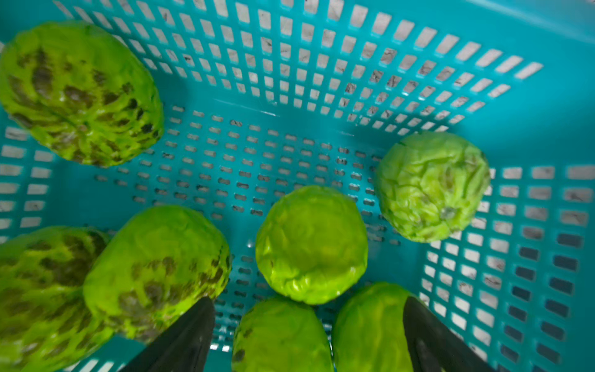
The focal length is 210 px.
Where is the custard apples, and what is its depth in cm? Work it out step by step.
Location: (311, 245)
Edge pixels: (260, 272), (363, 220)
Size in pixels = sqrt((363 - 260)**2 + (272 - 220)**2) = 115 px
Physical size ~ 7.0 cm
Distance = focal length * physical size / size in pixels = 210 * 7.0 / 115 = 12.8 cm
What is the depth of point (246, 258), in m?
0.169
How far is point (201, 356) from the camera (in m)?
0.085
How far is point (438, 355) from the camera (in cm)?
7.0
